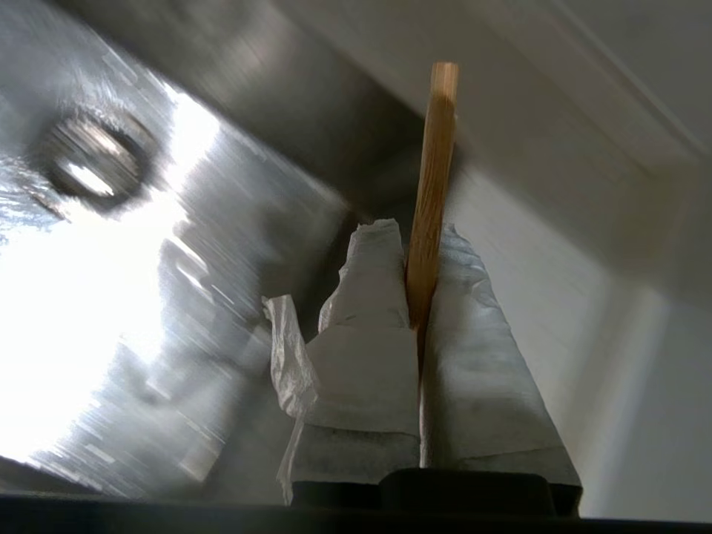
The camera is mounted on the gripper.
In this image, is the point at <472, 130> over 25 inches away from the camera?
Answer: no
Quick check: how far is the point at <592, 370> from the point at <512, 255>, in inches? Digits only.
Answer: 4.6
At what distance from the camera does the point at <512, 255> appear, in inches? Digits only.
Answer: 14.2
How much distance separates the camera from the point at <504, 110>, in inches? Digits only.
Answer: 14.4
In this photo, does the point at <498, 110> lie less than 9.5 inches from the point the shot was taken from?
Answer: no
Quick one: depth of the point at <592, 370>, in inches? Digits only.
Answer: 14.8
